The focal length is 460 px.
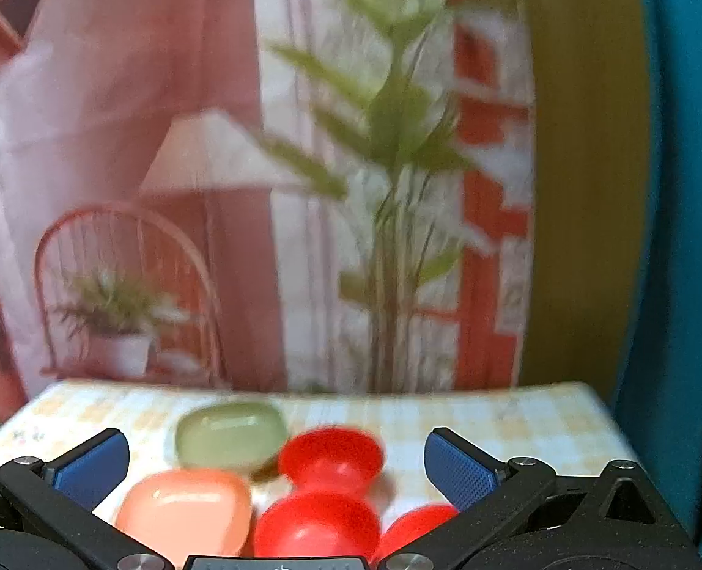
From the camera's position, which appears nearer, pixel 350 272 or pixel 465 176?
pixel 465 176

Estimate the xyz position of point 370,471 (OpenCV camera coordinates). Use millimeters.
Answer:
(27, 212, 494)

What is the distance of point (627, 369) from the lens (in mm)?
727

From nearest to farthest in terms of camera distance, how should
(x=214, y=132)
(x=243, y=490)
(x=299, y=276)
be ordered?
(x=243, y=490)
(x=214, y=132)
(x=299, y=276)

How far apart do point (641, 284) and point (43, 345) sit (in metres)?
1.215

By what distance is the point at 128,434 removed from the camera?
1.947 ft

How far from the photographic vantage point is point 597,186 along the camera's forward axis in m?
0.669

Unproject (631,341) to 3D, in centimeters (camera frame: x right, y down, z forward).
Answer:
(53.0, 9.1, 73.1)

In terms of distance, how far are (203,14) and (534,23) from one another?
50.4 centimetres

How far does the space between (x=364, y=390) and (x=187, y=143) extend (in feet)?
1.671

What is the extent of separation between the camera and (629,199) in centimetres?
67.9

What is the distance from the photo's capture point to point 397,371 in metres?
0.759

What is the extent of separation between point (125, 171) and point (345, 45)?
0.414m

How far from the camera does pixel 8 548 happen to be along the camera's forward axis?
43 mm

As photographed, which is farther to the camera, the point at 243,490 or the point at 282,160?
the point at 282,160

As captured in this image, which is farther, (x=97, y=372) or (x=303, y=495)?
(x=97, y=372)

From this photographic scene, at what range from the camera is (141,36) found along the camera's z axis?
61.0cm

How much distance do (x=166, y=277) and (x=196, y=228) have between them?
0.109 m

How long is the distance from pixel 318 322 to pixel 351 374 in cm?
10.9

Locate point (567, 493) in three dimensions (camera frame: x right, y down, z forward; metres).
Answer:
(0.046, 0.041, 0.079)

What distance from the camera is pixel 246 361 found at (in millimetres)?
796

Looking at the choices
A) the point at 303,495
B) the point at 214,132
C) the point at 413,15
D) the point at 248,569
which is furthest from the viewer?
the point at 214,132

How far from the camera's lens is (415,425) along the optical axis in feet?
2.047
